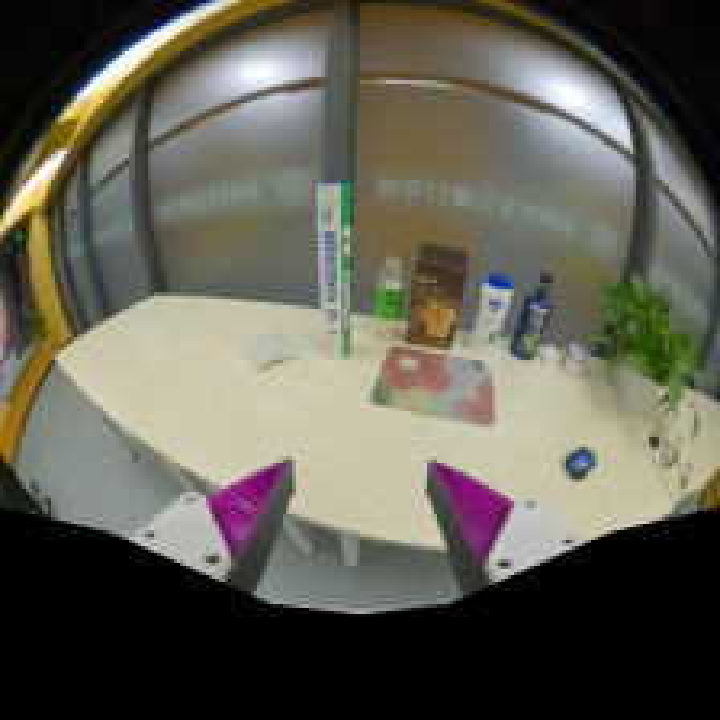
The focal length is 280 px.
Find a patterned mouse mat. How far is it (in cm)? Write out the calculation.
Location: (435, 387)
Edges: (379, 371), (493, 395)
Size in pixels = sqrt((493 - 379)^2 + (395 - 371)^2) = 116 px
Real size: about 25.7 cm
Depth = focal length * real size / size in pixels = 280 * 25.7 / 116 = 62.0 cm
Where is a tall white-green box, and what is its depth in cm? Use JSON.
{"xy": [332, 284], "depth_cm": 54.5}
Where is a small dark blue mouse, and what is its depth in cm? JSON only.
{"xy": [583, 464], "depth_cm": 36.2}
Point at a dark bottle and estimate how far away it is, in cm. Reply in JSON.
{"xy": [535, 316], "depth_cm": 58.9}
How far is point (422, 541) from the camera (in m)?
0.327
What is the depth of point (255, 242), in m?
0.864
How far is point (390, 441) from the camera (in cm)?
47.2
